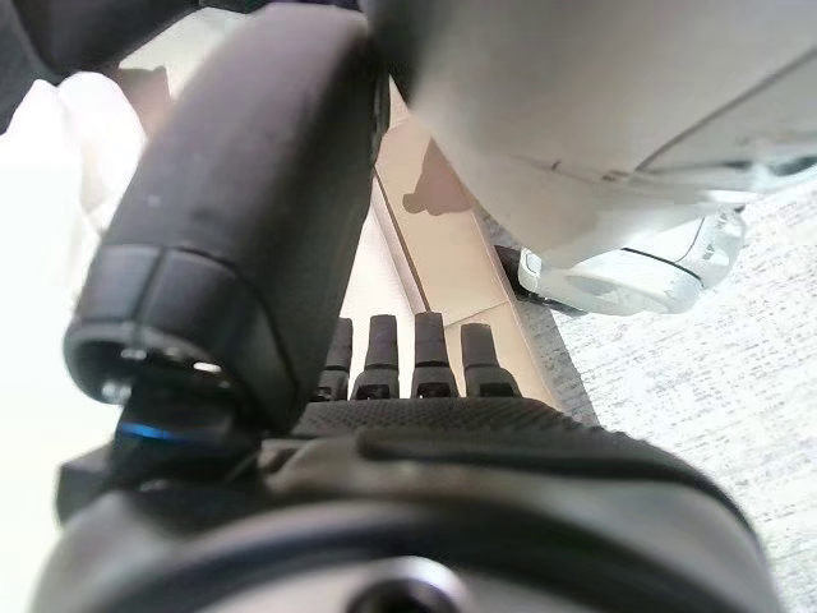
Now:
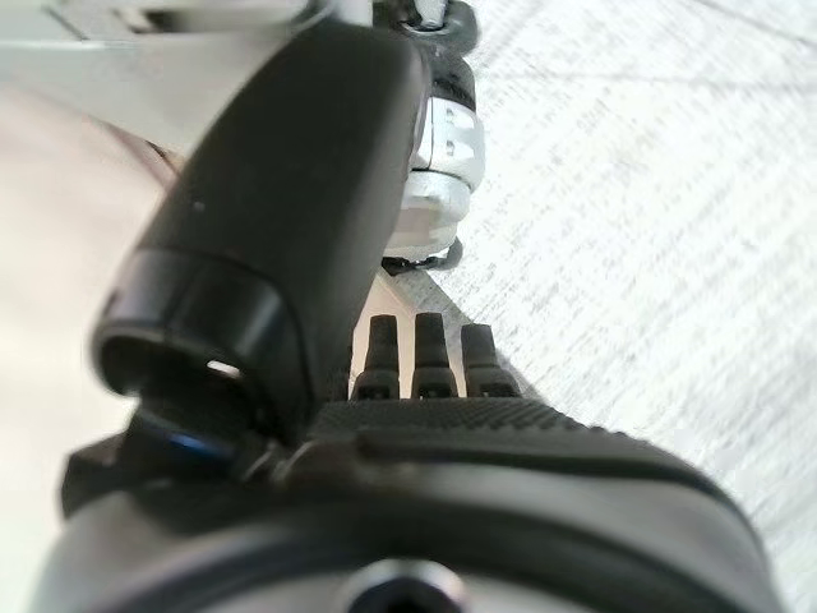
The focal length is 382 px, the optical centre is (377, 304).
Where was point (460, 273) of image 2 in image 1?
[584, 324]
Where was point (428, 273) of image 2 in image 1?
[549, 311]
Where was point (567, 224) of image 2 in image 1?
[729, 315]
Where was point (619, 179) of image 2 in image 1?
[810, 288]
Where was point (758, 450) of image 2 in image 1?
out of view
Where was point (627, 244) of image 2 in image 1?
[790, 361]
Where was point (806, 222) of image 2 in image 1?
out of view
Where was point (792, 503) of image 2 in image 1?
out of view
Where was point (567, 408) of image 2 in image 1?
hidden
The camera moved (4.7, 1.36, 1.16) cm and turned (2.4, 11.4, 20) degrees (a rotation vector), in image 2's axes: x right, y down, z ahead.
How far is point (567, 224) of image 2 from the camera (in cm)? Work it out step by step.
Match in image 1: (729, 315)
Lens distortion: small
With the camera's turn undone = (729, 315) rotated by (-2.4, -11.4, -20) degrees = (597, 236)
Shift in x = 597 - 567 = 30 px
Pixels from centre = 597 - 377 = 220 px
Depth = (focal length · move right - pixels from centre · move ahead) / shift = (382 · 4.7 - 220 · 1.16) / 30 = (1795.4 - 255.2) / 30 = 1540.2 / 30 = 51.3 cm
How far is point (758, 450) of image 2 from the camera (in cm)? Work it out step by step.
Match in image 1: out of view, so can't triangulate
Depth ≈ 49.0 cm
